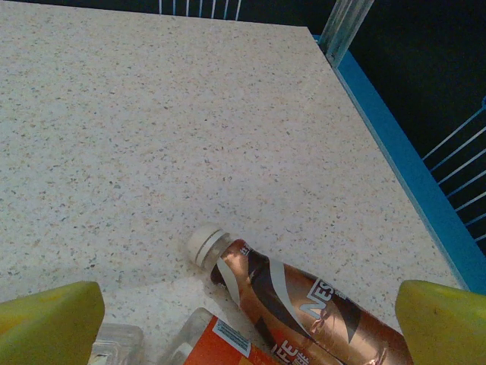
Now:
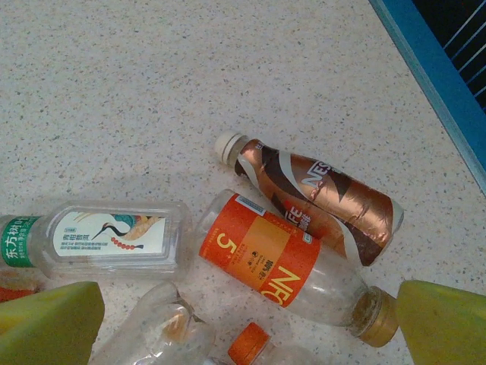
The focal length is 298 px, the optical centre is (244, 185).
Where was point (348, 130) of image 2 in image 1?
[339, 235]
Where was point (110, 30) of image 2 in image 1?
[81, 87]
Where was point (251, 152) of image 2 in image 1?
[235, 258]
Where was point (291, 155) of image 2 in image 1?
[285, 267]
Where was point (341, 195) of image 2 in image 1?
[350, 333]
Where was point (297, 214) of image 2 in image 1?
[290, 351]
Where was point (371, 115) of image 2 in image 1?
[362, 220]
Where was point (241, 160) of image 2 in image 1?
[220, 265]
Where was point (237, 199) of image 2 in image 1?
[215, 329]
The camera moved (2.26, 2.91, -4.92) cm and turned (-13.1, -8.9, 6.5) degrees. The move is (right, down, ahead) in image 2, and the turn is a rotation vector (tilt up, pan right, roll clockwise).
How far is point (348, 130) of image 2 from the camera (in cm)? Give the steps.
Same point in image 1: (339, 235)
Lens distortion: small
Corrected for the turn = (339, 235) rotated by (13.1, 8.9, -6.5) degrees = (394, 153)
Disparity in x = 394 − 348 = 46 px
Pixels from centre = 394 − 244 = 150 px
Depth = (focal length × move right − pixels from centre × move ahead) / disparity = (298 × 2.26 − 150 × (-4.92)) / 46 = (673.48 − (-738)) / 46 = 1411.48 / 46 = 30.7 cm
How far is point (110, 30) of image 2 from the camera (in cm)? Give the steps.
Same point in image 1: (81, 87)
Lens distortion: small
Corrected for the turn = (81, 87) rotated by (13.1, 8.9, -6.5) degrees = (111, 33)
Disparity in y = 33 − 30 = 3 px, too small to triangulate
Depth ≈ 34.9 cm
